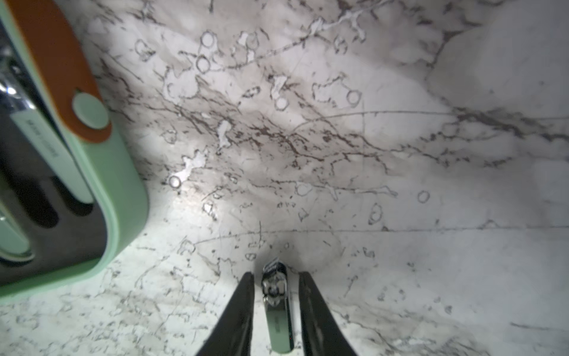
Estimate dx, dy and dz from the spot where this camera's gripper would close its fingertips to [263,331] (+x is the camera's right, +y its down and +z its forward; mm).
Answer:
(-8, 31, 15)

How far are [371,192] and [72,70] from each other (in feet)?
0.398

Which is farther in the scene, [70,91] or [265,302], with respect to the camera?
[265,302]

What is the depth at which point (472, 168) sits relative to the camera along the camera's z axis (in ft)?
0.294

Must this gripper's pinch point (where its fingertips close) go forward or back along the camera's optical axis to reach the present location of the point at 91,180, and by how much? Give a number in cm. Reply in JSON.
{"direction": "back", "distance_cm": 2.8}

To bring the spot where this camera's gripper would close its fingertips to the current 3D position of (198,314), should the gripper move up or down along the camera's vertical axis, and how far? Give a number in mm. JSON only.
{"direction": "down", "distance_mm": 20}

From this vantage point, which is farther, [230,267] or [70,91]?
[230,267]

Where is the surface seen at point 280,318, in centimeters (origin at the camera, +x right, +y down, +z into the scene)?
(0.1, 6.4, 9.4)

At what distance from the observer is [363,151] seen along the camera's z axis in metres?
0.087

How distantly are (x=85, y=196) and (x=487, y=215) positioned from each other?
178mm

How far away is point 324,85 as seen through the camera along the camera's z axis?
0.265ft

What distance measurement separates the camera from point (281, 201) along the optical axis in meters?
0.092

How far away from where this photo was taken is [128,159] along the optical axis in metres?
0.081

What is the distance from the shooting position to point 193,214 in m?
0.093

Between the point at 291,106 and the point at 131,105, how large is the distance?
0.065 metres

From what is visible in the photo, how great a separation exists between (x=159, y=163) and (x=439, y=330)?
16.8cm

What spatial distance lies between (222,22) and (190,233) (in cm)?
8.5

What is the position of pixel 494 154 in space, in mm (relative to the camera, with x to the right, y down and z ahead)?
(96, -8, 88)

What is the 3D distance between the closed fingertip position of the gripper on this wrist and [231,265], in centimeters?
2.6

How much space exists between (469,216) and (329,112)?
0.083m

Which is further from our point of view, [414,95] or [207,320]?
[207,320]

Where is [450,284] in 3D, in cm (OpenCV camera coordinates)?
(9.0, 5.4, 10.4)

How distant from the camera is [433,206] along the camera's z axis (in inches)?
3.70

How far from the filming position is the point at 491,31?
77 mm

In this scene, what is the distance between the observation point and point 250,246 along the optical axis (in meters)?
0.097
